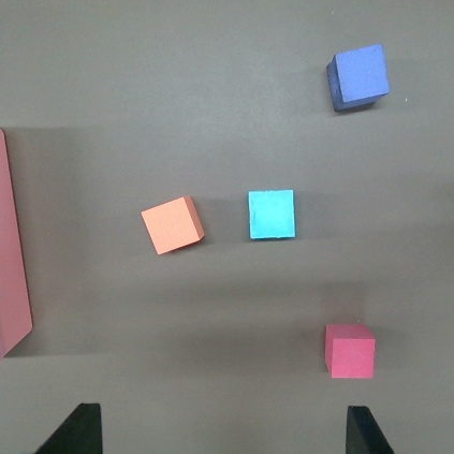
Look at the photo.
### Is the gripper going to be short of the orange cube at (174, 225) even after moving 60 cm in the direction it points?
No

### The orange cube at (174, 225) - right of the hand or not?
No

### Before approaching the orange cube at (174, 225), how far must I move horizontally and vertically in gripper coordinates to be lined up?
Left: 9.2 cm / up: 7.0 cm

